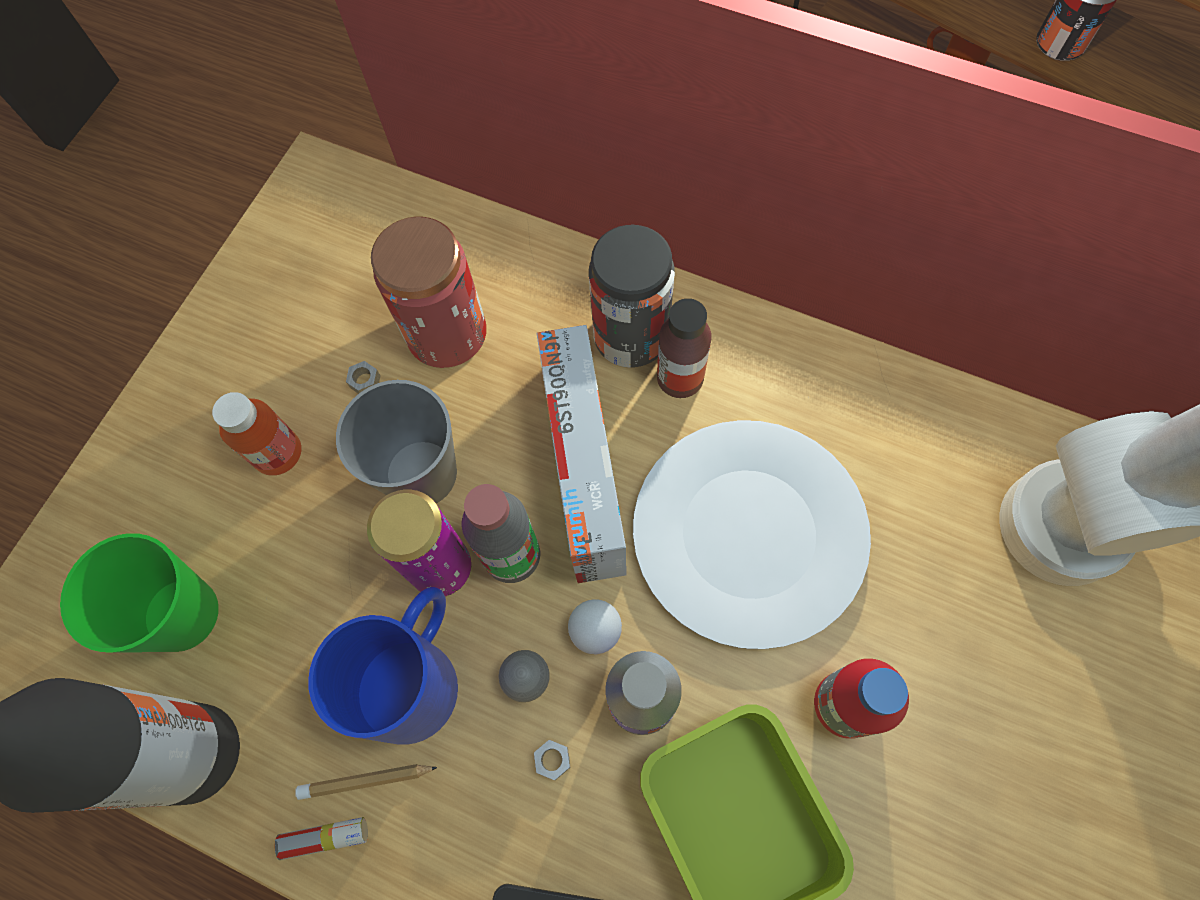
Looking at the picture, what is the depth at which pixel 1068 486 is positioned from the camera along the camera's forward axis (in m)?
0.650

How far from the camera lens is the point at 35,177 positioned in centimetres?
202.1

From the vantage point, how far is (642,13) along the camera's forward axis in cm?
74.6

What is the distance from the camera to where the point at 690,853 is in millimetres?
656

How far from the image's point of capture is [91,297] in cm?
190.2

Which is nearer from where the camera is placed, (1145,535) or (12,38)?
(1145,535)

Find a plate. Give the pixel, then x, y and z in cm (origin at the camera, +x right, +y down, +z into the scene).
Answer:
(751, 534), at (12.7, 7.1, 74.0)

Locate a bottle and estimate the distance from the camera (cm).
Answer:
(643, 692), 59.3 cm

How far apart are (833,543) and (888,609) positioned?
2.69 inches

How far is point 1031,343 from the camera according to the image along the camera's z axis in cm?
91.8

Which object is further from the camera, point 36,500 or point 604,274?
point 36,500

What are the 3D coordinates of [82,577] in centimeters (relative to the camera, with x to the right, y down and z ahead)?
(-39.0, 9.6, 66.2)

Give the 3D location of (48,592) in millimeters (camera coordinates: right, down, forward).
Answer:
(-468, 121, 746)

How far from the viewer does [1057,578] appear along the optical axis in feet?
2.312

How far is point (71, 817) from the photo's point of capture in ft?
5.020

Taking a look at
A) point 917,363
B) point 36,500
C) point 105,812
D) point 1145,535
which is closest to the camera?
point 1145,535

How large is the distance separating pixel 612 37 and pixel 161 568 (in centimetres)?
59.7

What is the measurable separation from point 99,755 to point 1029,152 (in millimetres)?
785

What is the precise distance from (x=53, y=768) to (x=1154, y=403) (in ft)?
3.313
